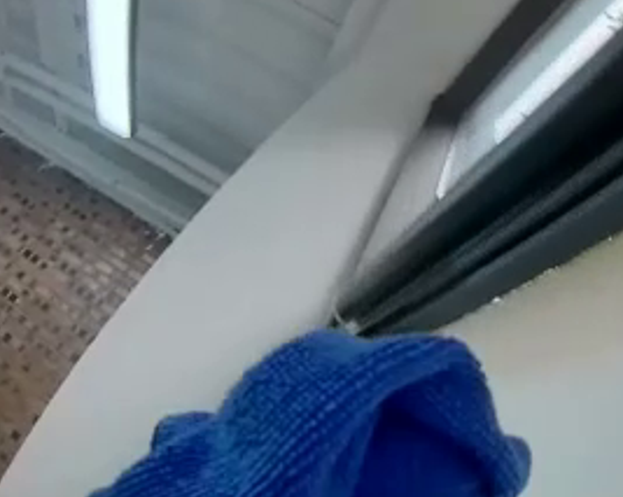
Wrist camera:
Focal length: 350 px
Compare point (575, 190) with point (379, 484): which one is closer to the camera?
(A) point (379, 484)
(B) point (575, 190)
(A)
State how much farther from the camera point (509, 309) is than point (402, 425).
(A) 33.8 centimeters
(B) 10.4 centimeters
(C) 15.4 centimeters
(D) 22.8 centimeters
(D)
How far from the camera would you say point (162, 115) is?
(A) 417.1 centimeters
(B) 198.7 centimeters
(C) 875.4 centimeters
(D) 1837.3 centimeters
(B)
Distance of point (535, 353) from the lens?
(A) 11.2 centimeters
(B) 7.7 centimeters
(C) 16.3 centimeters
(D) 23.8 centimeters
(D)
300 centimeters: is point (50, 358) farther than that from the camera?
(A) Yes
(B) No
(B)
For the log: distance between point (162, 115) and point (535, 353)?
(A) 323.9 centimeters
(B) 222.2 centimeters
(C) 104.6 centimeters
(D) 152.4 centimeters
(B)
